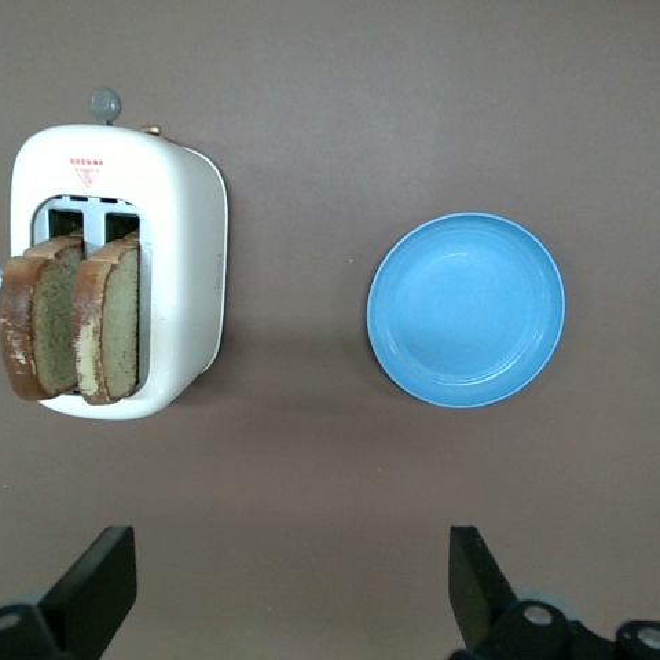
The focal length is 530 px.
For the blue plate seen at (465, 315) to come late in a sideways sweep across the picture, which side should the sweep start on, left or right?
left
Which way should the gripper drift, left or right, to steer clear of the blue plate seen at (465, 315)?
left
